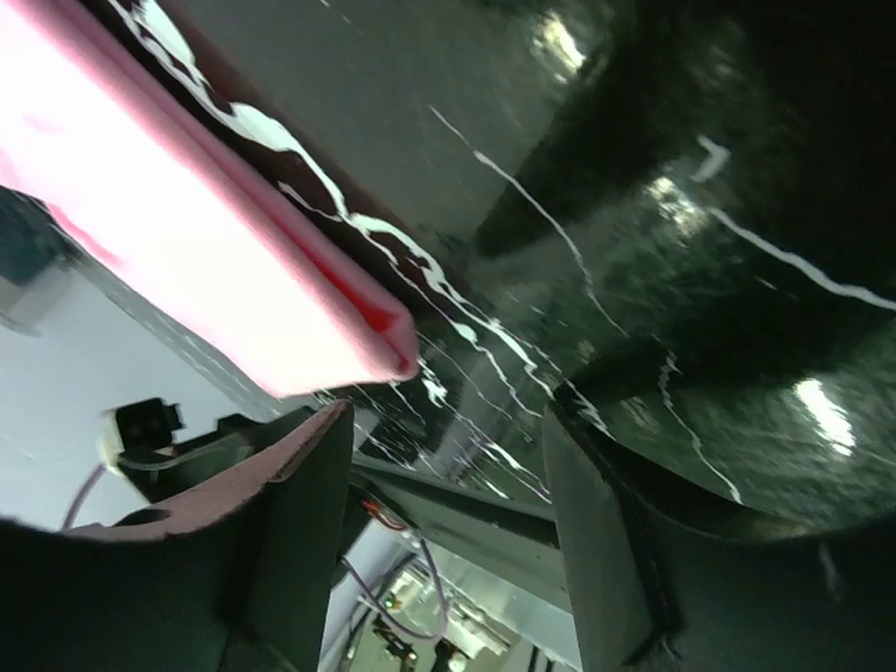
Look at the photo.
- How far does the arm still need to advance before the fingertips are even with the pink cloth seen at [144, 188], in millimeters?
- About 69 mm
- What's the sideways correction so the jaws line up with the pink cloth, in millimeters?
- Left 97 mm
